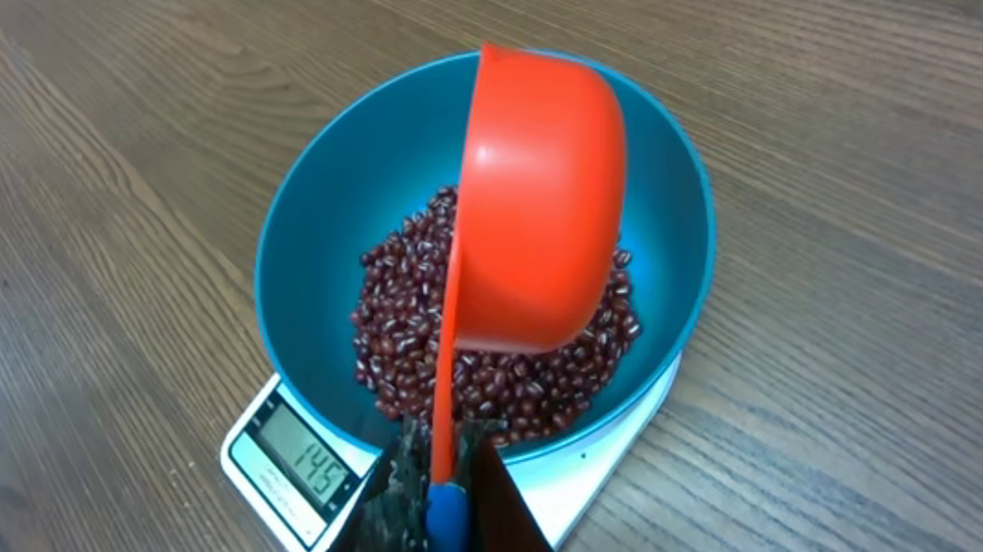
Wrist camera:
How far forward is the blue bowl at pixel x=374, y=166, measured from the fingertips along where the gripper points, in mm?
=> 193 millimeters
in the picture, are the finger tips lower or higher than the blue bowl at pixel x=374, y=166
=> lower
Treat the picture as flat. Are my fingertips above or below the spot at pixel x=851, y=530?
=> above
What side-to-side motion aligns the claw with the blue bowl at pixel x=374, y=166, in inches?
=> left: 1.5 inches
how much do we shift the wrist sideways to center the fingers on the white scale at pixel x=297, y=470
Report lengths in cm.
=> left: 7.5 centimeters
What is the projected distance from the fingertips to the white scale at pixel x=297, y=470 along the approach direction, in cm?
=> 13.7 centimeters
